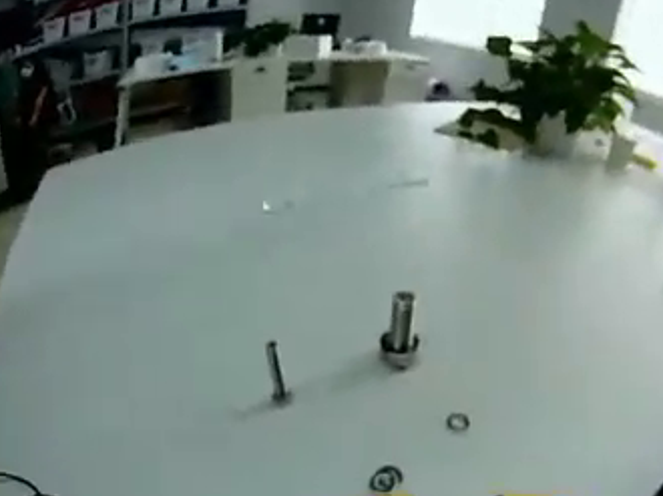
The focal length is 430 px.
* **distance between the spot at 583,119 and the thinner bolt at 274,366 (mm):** 881
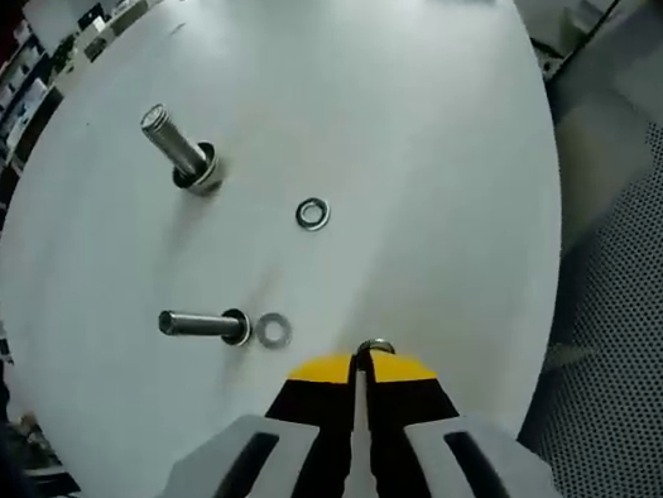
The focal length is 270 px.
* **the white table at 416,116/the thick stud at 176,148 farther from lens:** white table
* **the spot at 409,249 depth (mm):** 138
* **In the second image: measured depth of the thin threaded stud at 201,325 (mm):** 97
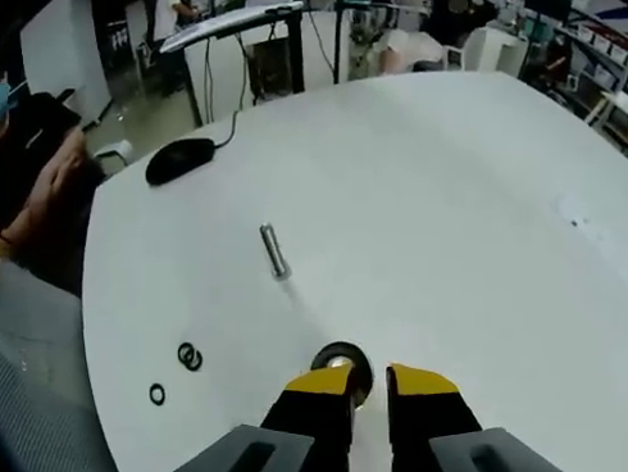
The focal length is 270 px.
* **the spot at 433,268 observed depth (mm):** 224
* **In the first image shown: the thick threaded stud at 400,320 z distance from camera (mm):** 340
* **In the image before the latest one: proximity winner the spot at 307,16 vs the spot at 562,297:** spot at 562,297
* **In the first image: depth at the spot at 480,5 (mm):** 3142
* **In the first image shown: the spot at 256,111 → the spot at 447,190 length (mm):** 2615
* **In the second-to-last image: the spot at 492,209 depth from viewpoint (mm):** 138
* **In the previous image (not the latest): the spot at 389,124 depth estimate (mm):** 164
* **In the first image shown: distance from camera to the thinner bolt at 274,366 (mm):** 312
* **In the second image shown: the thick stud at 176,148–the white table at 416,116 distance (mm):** 158
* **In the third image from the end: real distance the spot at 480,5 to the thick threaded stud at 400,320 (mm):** 3748
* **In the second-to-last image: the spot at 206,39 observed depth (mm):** 258
